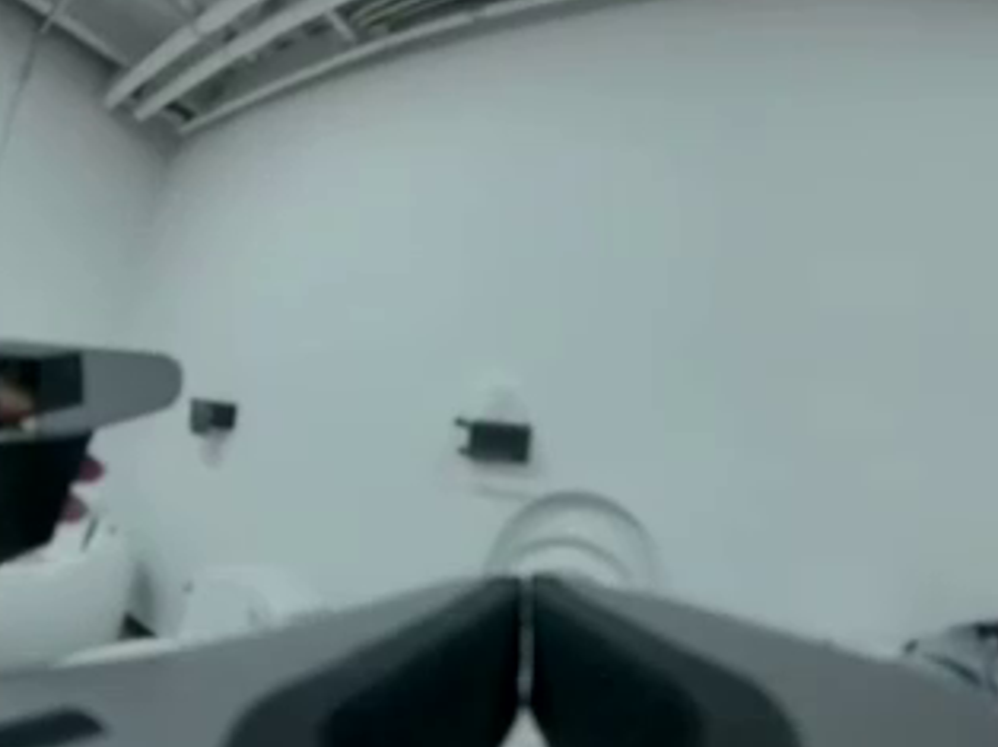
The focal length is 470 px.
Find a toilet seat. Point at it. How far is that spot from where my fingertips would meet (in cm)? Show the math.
Where the fingertips would meet: at (494, 571), depth ≈ 10.7 cm
Toilet seat: at (580, 507), depth ≈ 90.1 cm
Forward = object depth − fingertip depth = 90.1 − 10.7 = 79.4 cm
Right of the fingertips ≈ 11.7 cm
Down from the fingertips ≈ 25.9 cm
Straight-line distance = √(forward² + right² + down²) = √(79.4² + 11.7² + 25.9²) = 84.3 cm
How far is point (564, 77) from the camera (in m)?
1.39
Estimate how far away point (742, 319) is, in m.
1.03
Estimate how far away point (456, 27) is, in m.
1.65
